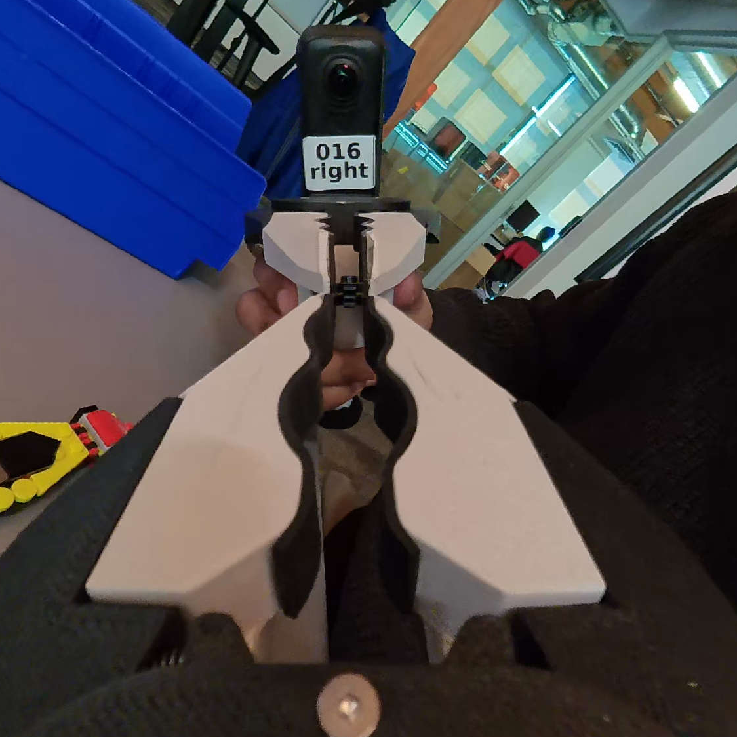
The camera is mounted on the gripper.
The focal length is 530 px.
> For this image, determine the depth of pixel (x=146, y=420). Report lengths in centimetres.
8.9
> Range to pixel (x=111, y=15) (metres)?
0.417
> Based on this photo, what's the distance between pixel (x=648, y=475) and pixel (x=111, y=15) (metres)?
0.510
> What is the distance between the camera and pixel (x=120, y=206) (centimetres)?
32.9
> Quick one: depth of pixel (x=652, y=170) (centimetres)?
280.3
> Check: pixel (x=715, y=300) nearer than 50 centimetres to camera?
yes
